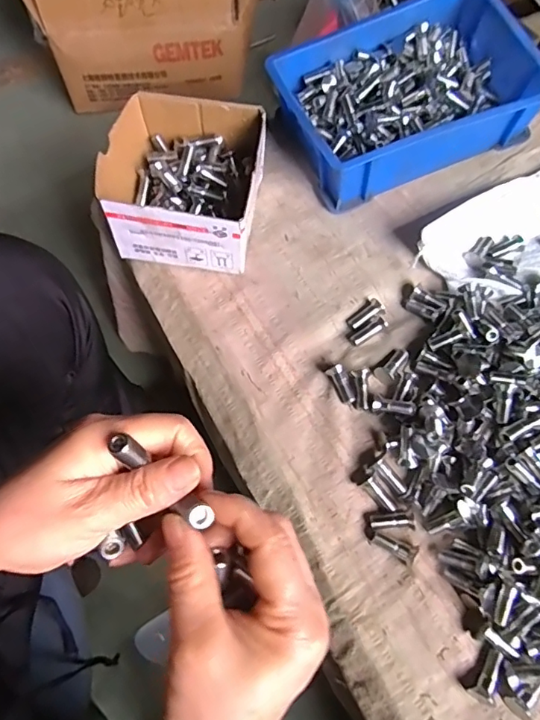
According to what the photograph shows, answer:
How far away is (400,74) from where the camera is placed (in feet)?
1.802

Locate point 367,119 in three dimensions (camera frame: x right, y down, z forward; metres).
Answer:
(0.103, -0.255, 0.539)

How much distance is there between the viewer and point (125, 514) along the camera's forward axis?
23.0cm

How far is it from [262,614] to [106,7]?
102.1cm

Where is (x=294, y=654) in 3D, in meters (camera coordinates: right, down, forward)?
(0.010, 0.118, 0.204)

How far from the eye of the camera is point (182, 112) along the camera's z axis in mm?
518

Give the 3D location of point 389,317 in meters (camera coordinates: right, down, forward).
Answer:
(0.118, -0.041, 0.500)

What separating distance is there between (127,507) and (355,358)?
29.6 centimetres

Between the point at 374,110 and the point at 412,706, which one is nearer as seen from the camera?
the point at 412,706

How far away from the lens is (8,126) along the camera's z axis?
3.532 feet

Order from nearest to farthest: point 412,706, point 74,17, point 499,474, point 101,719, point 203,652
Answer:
point 203,652
point 412,706
point 499,474
point 101,719
point 74,17

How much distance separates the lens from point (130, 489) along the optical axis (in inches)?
9.05

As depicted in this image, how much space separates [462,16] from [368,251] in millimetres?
295

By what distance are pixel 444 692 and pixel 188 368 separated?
0.330 m

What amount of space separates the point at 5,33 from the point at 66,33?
1.372 ft

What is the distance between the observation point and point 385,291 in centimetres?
51.1

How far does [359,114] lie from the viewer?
1.778 ft

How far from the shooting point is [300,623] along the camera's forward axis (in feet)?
0.678

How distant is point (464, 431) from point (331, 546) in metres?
0.144

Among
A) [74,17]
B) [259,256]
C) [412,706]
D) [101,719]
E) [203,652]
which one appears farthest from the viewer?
[74,17]

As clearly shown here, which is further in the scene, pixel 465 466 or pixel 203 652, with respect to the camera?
pixel 465 466

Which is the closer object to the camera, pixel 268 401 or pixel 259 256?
pixel 268 401

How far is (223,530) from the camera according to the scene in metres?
0.241
